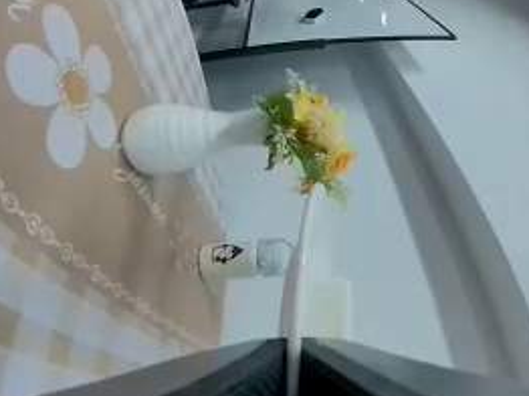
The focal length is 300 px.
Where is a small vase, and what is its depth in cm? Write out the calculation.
Position in the image: (164, 138)
Edges: (193, 108), (193, 166)
Size in the image = 166 - 108 = 58 px
Actual size: about 8.1 cm
Distance = focal length * actual size / size in the image = 300 * 8.1 / 58 = 41.9 cm
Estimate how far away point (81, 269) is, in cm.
28.9
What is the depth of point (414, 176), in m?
1.039
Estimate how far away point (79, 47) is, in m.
0.310
